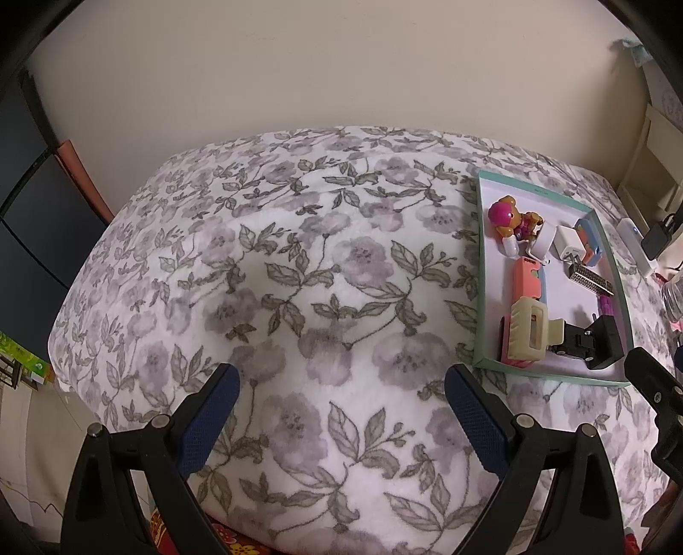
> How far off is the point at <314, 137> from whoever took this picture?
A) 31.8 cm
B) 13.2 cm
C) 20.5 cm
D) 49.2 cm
D
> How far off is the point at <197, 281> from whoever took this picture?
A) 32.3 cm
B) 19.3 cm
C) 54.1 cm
A
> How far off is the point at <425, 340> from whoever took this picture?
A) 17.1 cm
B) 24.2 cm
B
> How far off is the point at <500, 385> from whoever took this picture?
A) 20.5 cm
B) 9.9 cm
A
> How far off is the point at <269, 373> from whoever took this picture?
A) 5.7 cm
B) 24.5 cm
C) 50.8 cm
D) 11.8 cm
B
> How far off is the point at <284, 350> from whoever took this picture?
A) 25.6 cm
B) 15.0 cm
A
